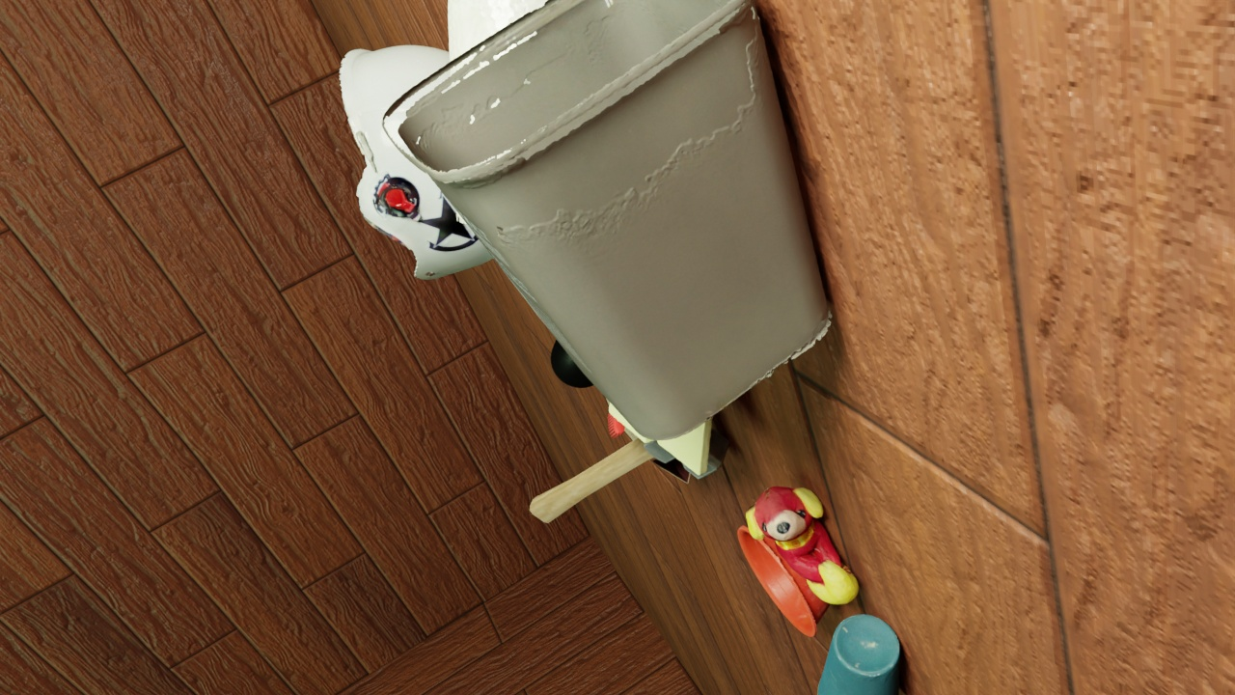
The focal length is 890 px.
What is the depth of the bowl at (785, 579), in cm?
91.8
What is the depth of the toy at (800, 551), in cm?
81.7
